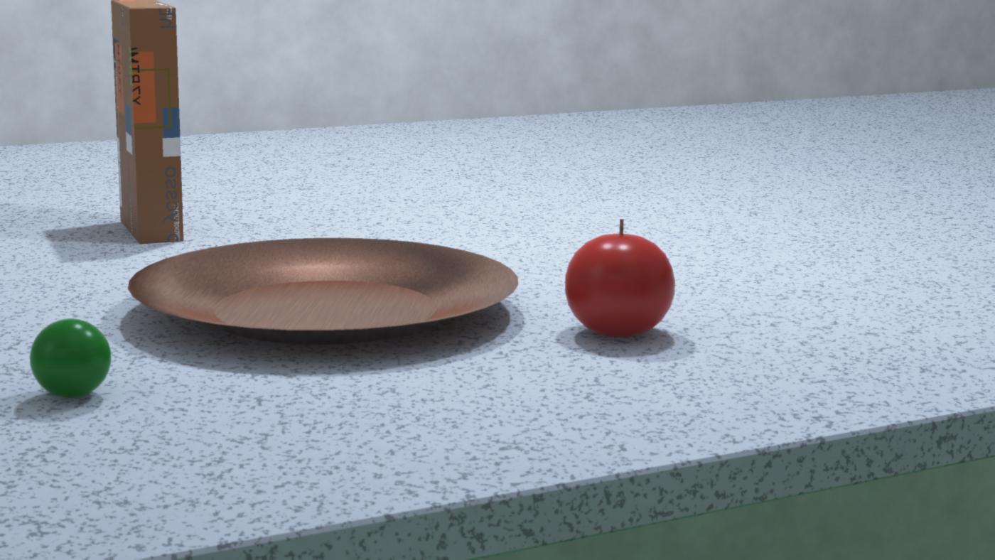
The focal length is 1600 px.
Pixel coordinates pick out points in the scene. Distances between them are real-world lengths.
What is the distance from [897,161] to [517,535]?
3.424 ft

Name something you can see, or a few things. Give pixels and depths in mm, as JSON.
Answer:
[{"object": "plate", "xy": [323, 288], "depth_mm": 1098}]

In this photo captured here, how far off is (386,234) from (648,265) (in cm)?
36.6

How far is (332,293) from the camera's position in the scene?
42.63 inches

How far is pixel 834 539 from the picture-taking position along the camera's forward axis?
2378 millimetres

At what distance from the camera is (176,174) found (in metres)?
1.241

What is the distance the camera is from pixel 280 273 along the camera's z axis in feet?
3.678

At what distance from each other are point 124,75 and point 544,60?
816mm

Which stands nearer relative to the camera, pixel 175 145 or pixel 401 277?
pixel 401 277

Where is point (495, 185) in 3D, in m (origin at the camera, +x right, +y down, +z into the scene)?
(-0.002, -0.090, 1.511)

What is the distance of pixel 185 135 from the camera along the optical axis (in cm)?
178.5

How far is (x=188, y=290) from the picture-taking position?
1060 mm

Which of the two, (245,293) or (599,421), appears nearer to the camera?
(599,421)

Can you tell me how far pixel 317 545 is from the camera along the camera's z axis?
2.290ft

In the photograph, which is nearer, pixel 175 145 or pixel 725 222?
pixel 175 145

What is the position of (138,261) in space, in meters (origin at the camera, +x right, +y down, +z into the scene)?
(-0.265, -0.013, 1.185)

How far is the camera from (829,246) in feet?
4.154

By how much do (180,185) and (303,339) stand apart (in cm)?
32.9
